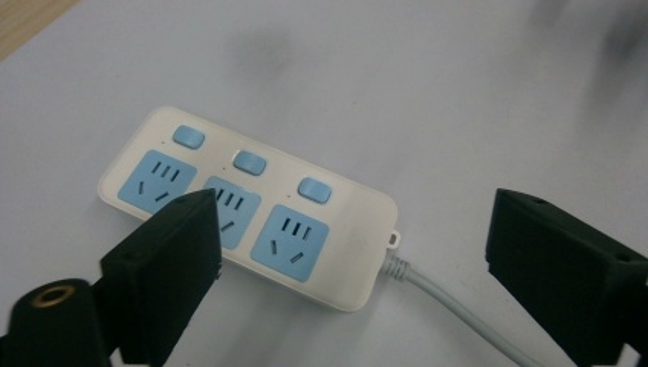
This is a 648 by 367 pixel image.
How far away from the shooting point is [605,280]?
0.062 metres

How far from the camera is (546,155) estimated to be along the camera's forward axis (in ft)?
0.805

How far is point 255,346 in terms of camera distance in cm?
18.9

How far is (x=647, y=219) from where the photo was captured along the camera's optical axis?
0.758 ft

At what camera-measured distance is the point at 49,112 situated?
0.776ft

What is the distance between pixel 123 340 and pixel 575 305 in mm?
93

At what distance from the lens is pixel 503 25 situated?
0.956 ft

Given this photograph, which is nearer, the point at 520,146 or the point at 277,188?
the point at 277,188

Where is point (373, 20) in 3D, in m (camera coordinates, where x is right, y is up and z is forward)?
(0.043, 0.141, 0.285)

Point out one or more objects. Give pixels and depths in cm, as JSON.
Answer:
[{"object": "strip", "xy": [306, 230], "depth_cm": 18.6}]

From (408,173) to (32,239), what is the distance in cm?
24.6

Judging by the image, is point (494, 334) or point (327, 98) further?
point (327, 98)

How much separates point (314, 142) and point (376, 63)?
8.9cm

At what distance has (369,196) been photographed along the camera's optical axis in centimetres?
19.6

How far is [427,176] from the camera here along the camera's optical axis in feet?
0.767

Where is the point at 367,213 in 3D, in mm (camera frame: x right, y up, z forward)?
(25, -17, 192)

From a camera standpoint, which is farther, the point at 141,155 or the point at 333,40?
the point at 333,40

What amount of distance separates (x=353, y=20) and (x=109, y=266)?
27.8 cm
